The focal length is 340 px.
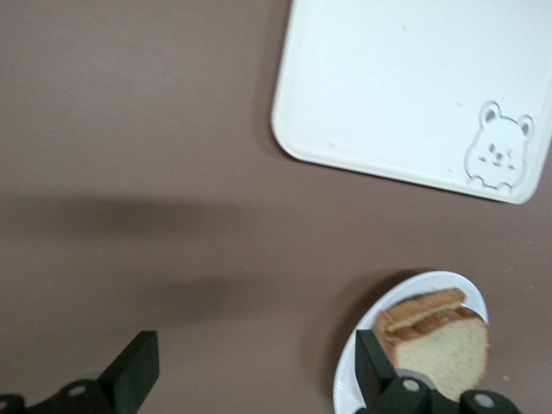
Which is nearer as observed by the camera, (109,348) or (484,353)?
(109,348)

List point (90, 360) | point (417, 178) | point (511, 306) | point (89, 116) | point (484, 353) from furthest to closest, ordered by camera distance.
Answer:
point (511, 306)
point (484, 353)
point (417, 178)
point (90, 360)
point (89, 116)

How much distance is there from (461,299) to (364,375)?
0.294m

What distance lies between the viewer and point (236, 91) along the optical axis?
268 millimetres

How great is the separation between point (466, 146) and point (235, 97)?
273 mm

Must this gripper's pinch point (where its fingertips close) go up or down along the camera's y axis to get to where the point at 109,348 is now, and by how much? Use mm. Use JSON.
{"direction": "down", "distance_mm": 49}

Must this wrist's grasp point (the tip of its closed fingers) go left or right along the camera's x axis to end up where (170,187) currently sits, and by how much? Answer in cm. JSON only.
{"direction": "left", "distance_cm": 7.5}

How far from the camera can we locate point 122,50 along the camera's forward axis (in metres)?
0.231

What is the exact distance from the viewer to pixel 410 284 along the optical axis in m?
0.350

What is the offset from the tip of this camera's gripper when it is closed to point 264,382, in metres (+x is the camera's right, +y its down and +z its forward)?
(-0.004, 0.112, 0.173)

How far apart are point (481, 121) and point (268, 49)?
0.266 meters

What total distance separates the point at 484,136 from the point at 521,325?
31.9 centimetres

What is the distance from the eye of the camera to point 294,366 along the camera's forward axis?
0.349 metres

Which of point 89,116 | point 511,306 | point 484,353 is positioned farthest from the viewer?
point 511,306

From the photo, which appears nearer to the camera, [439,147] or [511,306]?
[439,147]

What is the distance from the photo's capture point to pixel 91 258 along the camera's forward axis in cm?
25.0

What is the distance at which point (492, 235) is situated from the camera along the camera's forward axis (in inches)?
17.11

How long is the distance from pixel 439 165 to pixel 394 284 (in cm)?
14.3

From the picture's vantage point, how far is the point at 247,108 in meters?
0.273

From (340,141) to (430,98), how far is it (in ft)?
0.383

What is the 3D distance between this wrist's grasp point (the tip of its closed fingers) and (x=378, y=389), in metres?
0.067

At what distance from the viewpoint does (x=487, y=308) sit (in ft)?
1.521

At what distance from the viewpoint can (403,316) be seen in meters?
0.343

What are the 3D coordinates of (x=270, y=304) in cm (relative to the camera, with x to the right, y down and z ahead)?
(-0.8, 9.1, 32.1)

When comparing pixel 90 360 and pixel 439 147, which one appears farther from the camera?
pixel 439 147

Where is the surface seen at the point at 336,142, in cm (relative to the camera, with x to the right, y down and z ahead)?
(5.4, -6.3, 31.2)

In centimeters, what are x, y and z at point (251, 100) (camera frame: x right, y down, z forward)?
(-2.2, -9.0, 27.3)
